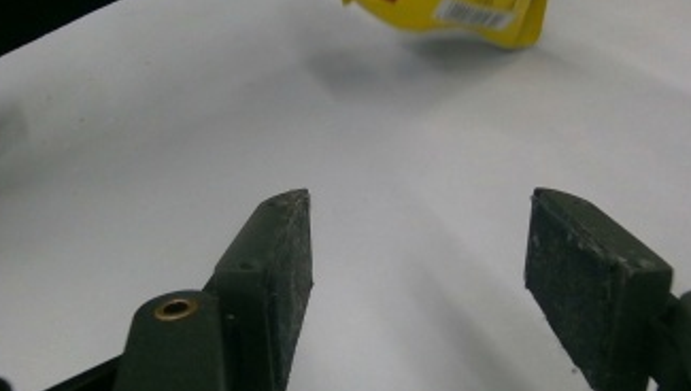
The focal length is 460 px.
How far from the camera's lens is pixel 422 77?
0.739 feet

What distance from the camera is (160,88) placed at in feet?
0.910

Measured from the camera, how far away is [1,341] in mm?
193

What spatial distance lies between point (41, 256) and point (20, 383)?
0.060m

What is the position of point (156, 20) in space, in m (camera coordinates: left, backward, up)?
(0.130, -0.332, 0.121)

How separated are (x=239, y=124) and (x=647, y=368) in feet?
0.681

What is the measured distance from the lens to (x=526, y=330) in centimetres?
13.7

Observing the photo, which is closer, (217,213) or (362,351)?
(362,351)

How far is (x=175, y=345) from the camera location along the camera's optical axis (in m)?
0.063

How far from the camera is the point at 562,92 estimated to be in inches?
7.63

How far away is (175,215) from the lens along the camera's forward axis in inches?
8.30

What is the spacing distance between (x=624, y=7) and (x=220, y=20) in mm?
237

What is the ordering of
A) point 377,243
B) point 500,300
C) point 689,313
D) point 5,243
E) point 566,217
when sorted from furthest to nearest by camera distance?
point 5,243 → point 377,243 → point 500,300 → point 566,217 → point 689,313

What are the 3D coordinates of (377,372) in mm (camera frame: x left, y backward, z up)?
(-10, -142, -55)

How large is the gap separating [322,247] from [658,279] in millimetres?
125

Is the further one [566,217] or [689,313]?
[566,217]

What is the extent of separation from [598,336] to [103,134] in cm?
26.5

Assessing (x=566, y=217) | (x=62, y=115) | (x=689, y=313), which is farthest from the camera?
(x=62, y=115)

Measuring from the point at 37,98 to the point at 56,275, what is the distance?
0.152 meters

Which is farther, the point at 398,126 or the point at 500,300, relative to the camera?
the point at 398,126

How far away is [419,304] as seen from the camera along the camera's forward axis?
5.98 inches

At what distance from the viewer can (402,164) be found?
193mm

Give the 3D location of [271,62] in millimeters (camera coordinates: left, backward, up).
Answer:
(41, -265, 75)
